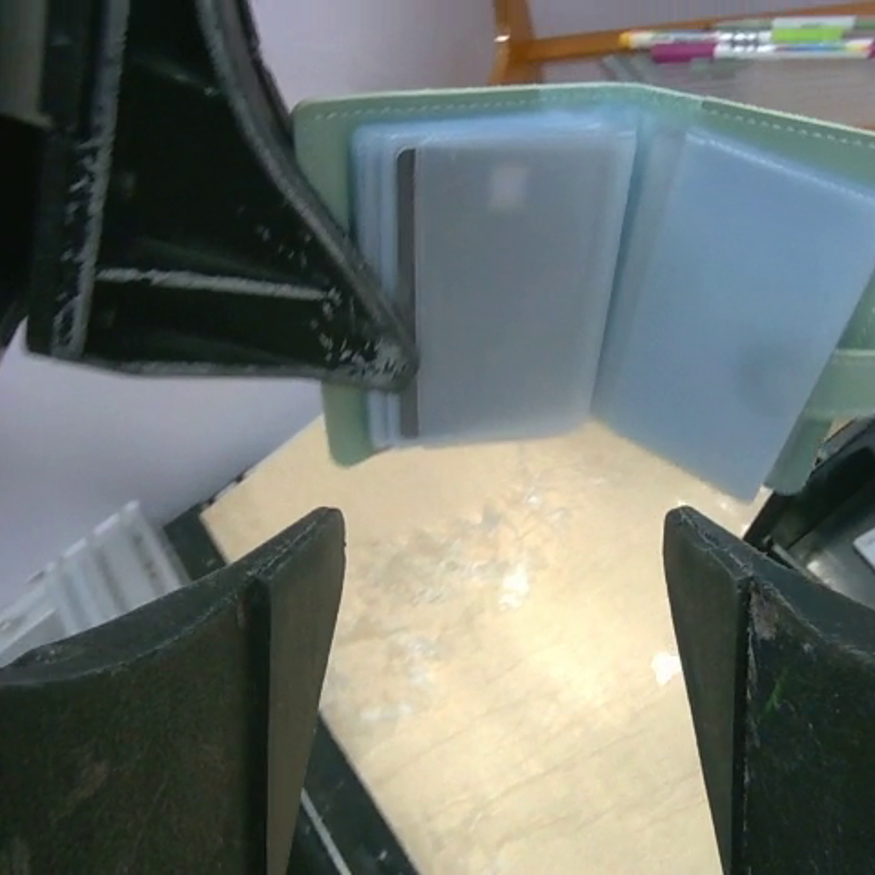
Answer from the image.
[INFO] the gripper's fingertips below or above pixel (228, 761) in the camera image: Above.
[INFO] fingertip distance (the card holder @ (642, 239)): 85 mm.
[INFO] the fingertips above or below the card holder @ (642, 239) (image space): Below.
